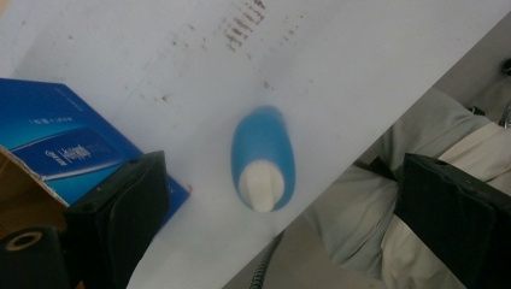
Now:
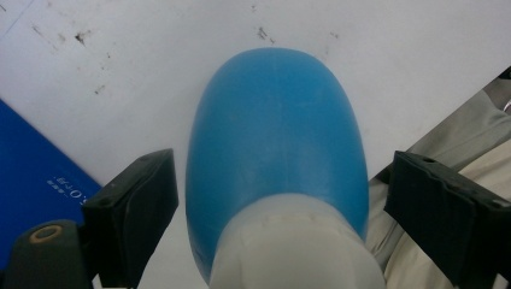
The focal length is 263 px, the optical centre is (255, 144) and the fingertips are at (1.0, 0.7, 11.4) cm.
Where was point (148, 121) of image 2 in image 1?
[203, 142]
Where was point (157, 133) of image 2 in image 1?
[208, 149]
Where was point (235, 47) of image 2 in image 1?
[251, 94]
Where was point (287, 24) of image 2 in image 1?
[280, 78]
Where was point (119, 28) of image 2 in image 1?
[186, 91]
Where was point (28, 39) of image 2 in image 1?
[138, 102]
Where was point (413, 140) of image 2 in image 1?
[371, 141]
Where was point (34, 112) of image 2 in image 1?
[140, 142]
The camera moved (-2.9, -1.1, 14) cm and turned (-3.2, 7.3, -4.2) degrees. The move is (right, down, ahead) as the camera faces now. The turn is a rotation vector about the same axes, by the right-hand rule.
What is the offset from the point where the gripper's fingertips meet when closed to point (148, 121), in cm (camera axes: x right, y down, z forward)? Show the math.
Same point in image 1: (203, 142)
Lens distortion: small
Without the rotation = (203, 142) rotated by (3.2, -7.3, 4.2) degrees = (168, 122)
Disparity in x = 168 − 148 = 20 px
Pixels from centre = 168 − 255 = -87 px
Depth = (focal length × move right − pixels from centre × move ahead) / disparity = (263 × (-2.9) − (-87) × 14) / 20 = (-762.7 − (-1218)) / 20 = 455.3 / 20 = 22.8 cm
Right of the camera = (x − centre x) × depth / focal length = (148 − 255) × 22.8 / 263 = -9.3 cm
Down from the camera = (y − centre y) × depth / focal length = (121 − 144) × 22.8 / 263 = -2.0 cm
Offset = (right, down, depth) − fingertips = (-9.3, -2.0, 22.8) − (1.0, 0.7, 11.4) = (-10.3, -2.7, 11.4) cm
Between the fingers? no
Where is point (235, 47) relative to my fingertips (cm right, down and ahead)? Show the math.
Same point in image 1: (251, 94)
Lens distortion: small
Without the rotation = (251, 94) rotated by (3.2, -7.3, 4.2) degrees = (221, 77)
Disparity in y = 77 − 47 = 30 px
Pixels from centre = 77 − 144 = -67 px
Depth = (focal length × move down − pixels from centre × move ahead) / disparity = (263 × (-1.1) − (-67) × 14) / 30 = (-289.3 − (-938)) / 30 = 648.7 / 30 = 21.6 cm
Right of the camera = (x − centre x) × depth / focal length = (235 − 255) × 21.6 / 263 = -1.6 cm
Down from the camera = (y − centre y) × depth / focal length = (47 − 144) × 21.6 / 263 = -8.0 cm
Offset = (right, down, depth) − fingertips = (-1.6, -8.0, 21.6) − (1.0, 0.7, 11.4) = (-2.6, -8.7, 10.2) cm
Between the fingers? no
